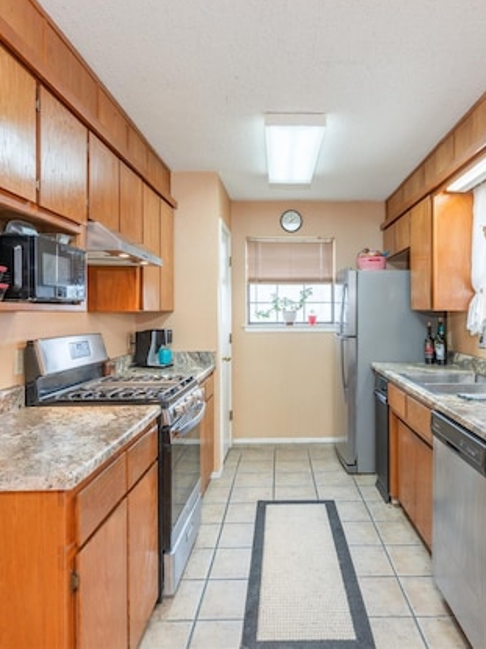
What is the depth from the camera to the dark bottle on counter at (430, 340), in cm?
367.2
